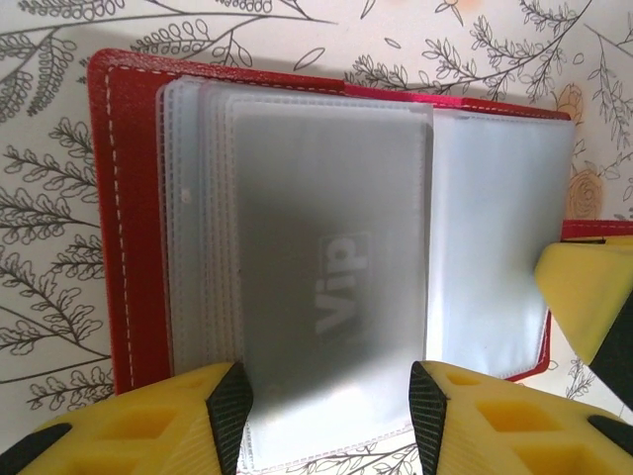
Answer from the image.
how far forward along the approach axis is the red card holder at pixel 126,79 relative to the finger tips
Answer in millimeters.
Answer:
Approx. 16 millimeters
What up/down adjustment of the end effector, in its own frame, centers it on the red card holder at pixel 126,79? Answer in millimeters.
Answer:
67 millimeters up
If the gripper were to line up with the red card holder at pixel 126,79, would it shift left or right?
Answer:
Left
